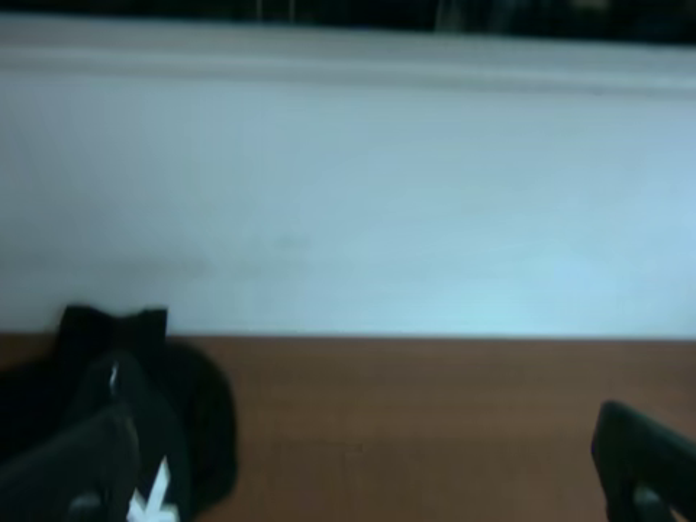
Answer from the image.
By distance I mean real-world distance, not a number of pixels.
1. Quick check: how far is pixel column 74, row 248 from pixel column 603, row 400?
26.6 in
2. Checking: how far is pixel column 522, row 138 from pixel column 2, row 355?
26.8 in
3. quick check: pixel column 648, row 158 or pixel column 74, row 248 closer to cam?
pixel column 648, row 158
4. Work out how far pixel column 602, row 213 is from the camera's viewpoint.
20.5 in
